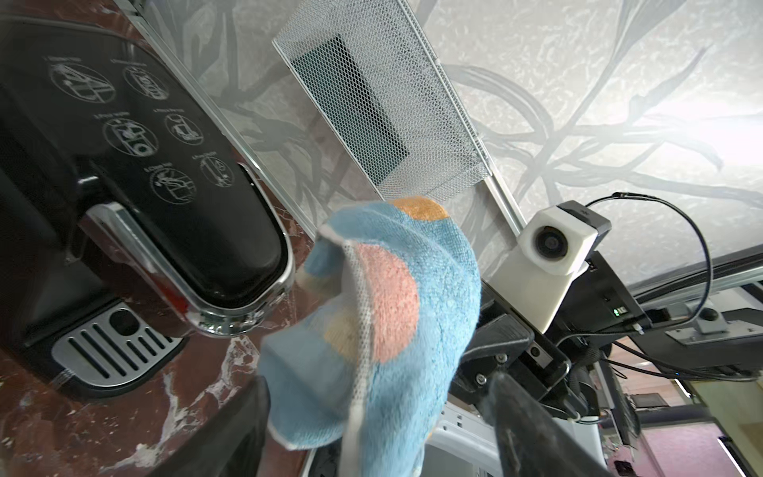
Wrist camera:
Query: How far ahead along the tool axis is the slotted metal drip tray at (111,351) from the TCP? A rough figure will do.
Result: 5 in or so.
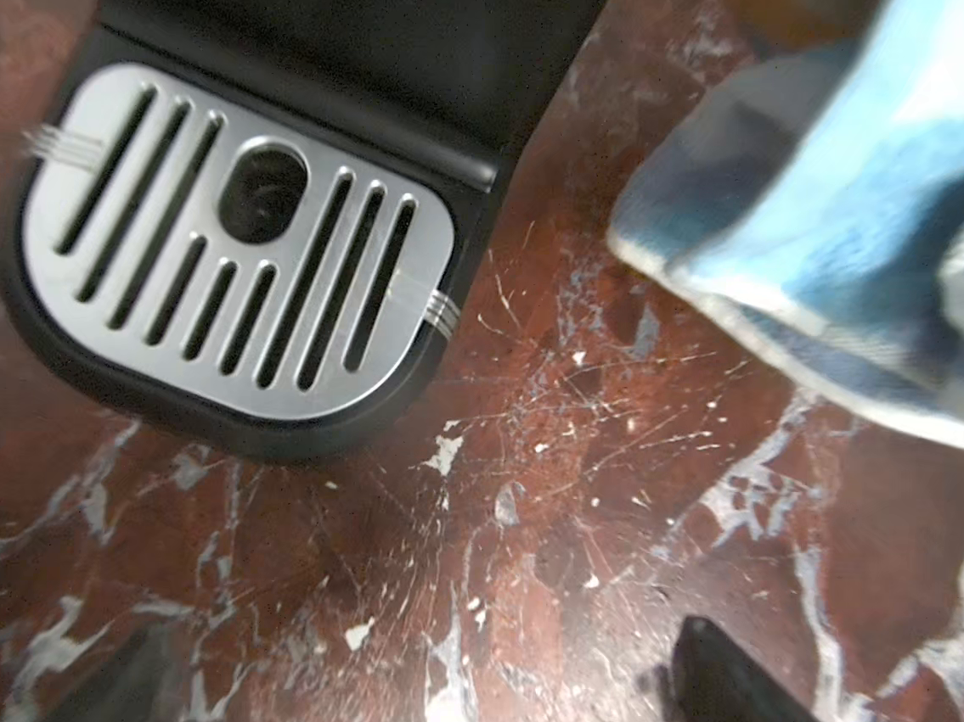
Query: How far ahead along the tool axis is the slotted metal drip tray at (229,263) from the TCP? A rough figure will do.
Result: 3 in or so.
